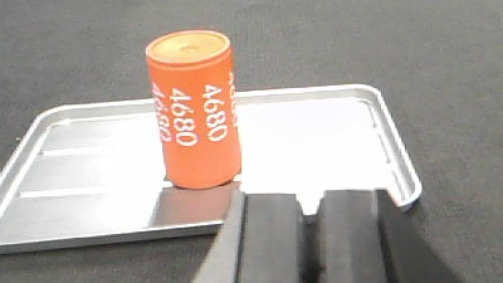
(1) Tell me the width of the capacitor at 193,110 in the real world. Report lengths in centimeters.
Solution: 4.4
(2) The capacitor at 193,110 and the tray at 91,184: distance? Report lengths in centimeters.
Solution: 8.2
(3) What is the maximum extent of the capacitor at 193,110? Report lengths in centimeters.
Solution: 9.1
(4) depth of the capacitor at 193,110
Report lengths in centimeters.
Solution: 33.8
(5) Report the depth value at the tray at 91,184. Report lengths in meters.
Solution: 0.365
